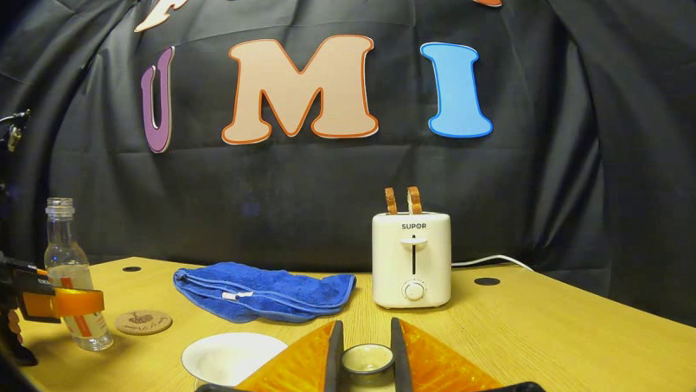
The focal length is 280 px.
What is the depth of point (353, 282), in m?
0.582
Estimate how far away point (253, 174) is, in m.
0.663
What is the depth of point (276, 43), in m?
0.629
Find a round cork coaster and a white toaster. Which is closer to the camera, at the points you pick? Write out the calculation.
Round cork coaster: pixel (148, 321), depth ≈ 27.6 cm
White toaster: pixel (409, 233), depth ≈ 44.3 cm
Comparison: 27.6 < 44.3
Closer: round cork coaster
